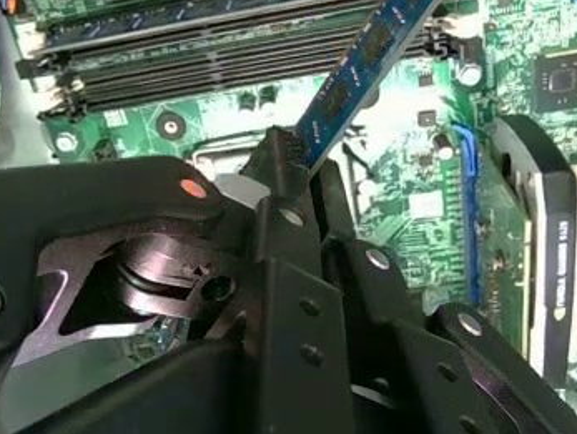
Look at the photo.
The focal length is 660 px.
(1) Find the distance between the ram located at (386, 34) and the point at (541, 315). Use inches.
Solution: 4.3 in
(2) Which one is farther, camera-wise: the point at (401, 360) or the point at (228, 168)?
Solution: the point at (228, 168)
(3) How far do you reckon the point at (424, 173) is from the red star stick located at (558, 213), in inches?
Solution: I don't see the red star stick anywhere in the frame.
